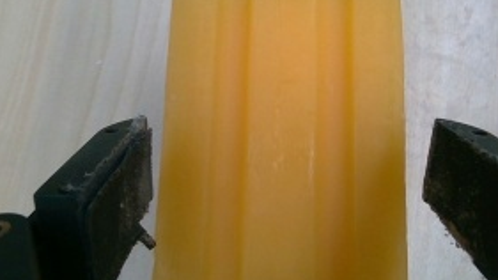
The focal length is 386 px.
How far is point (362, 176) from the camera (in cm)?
10.8
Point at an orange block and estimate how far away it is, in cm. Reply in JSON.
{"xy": [282, 144], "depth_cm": 11.0}
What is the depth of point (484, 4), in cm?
20.1
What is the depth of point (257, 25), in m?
0.116
